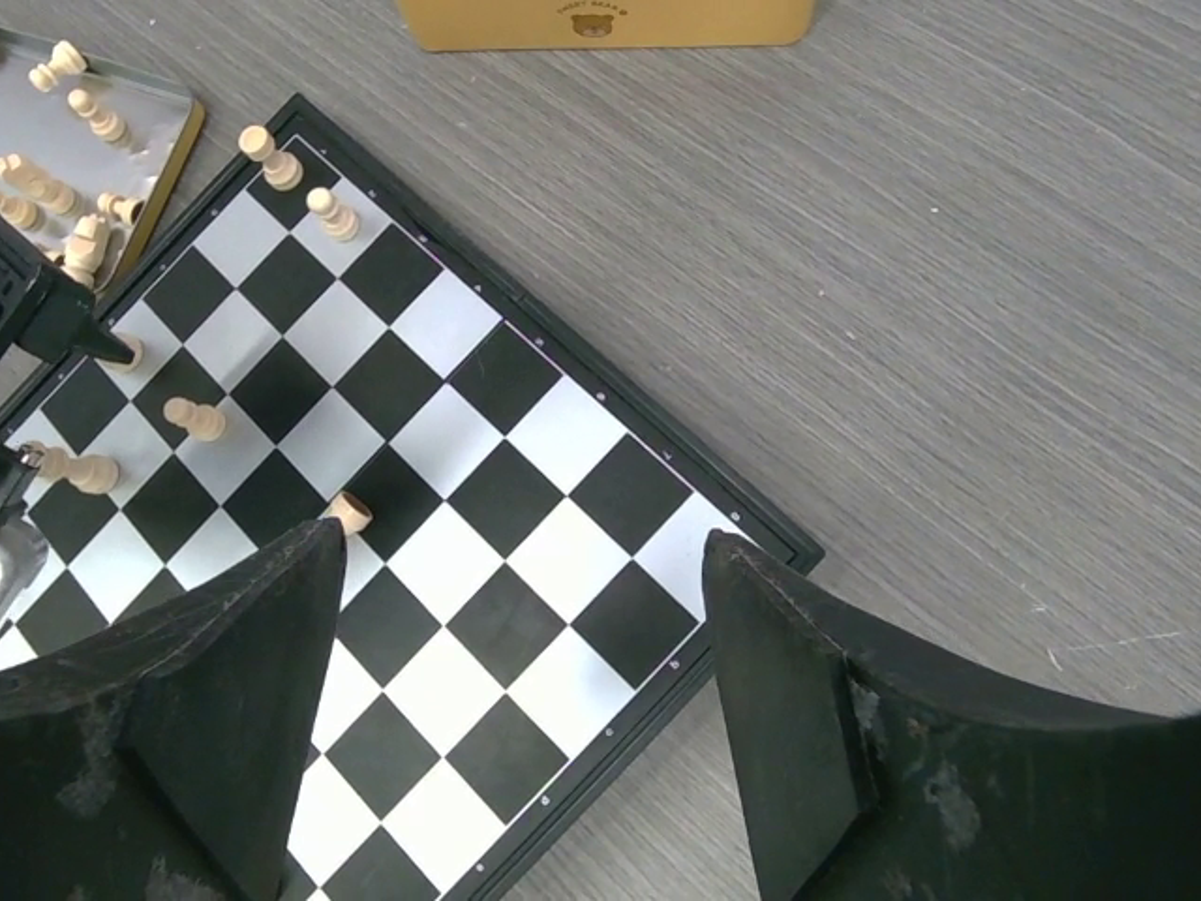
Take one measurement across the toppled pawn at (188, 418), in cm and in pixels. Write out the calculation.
True size ≈ 2.6 cm
Edge pixels: (164, 412), (224, 428)
Apparent size = sqrt((224 - 164)^2 + (428 - 412)^2) = 62 px
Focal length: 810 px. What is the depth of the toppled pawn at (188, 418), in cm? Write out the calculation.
Depth = focal length * true size / apparent size = 810 * 2.6 / 62 = 34.0 cm
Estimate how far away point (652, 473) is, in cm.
31.9
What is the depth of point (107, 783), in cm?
7.0
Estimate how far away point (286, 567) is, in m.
0.12
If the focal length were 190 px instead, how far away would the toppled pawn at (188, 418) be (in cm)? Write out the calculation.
Depth = focal length * true size / apparent size = 190 * 2.6 / 62 = 8.0 cm
